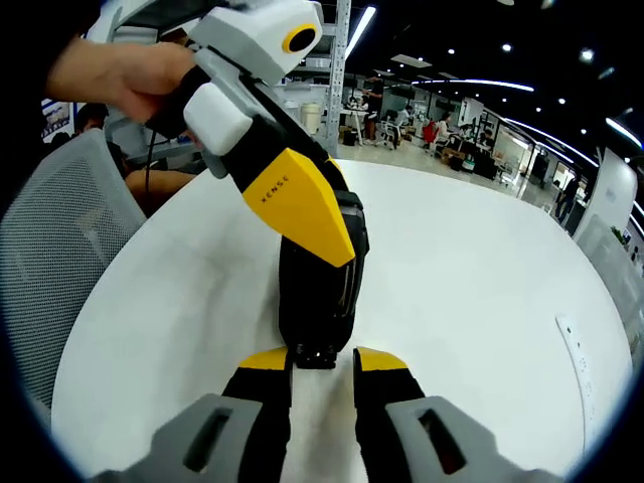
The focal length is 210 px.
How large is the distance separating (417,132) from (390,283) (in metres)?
5.56

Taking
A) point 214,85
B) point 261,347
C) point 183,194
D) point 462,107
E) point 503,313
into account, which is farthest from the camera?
point 462,107

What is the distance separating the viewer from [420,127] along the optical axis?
4.28 m

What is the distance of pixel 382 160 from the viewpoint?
3.04 m

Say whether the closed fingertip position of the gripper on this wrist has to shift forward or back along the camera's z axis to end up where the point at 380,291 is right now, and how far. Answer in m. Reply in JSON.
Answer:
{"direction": "forward", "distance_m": 0.053}

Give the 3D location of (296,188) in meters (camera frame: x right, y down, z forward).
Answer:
(-0.011, -0.022, 0.075)

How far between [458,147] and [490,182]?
1.04 metres

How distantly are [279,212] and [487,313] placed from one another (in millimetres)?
209

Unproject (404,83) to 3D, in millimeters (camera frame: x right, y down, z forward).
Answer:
(2061, -4446, 4078)

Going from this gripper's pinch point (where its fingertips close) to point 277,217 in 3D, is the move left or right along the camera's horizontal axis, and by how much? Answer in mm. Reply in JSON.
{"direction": "left", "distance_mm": 23}

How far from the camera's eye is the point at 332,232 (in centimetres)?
8.1

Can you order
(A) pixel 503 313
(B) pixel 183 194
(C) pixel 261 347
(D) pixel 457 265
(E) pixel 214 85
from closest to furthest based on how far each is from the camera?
(E) pixel 214 85
(C) pixel 261 347
(A) pixel 503 313
(D) pixel 457 265
(B) pixel 183 194

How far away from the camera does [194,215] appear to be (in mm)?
252

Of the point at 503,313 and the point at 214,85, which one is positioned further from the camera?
the point at 503,313

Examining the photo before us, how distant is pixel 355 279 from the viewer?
105 mm

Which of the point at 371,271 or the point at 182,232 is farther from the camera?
the point at 182,232

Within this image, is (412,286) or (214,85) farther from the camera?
(412,286)

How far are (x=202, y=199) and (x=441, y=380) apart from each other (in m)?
0.37

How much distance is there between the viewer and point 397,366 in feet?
0.26

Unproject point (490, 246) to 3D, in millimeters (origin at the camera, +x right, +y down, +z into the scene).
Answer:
(248, -6, 251)

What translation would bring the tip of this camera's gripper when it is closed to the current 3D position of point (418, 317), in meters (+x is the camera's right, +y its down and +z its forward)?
(0.071, -0.006, 0.032)

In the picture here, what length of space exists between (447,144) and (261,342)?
5.17 metres

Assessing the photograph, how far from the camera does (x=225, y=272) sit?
18.1 cm

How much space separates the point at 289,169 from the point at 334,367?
111 millimetres

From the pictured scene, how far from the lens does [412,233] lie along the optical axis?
25.2 cm

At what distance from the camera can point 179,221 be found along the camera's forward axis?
239 millimetres

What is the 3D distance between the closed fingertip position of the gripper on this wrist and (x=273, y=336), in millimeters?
43
